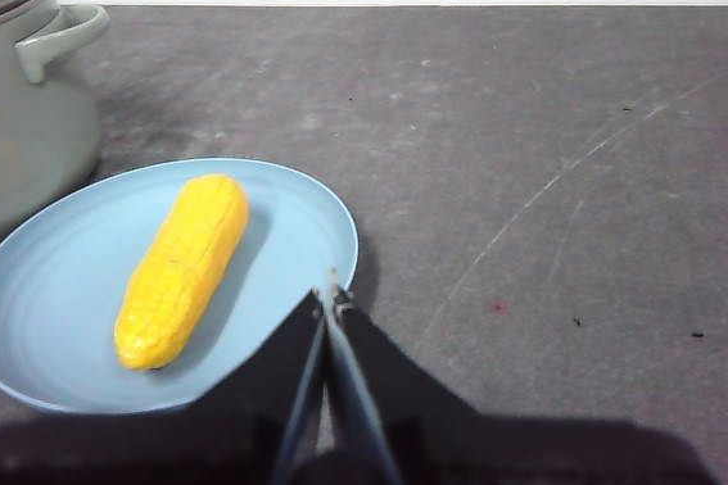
Question: Would the plate at column 44, row 298 be on the left or right hand side of a person facing the camera head-on?
Answer: right

Question: Turning the camera which way, left or right, would fail to move the yellow corn at column 172, row 282 toward the centre of the frame?
Answer: right

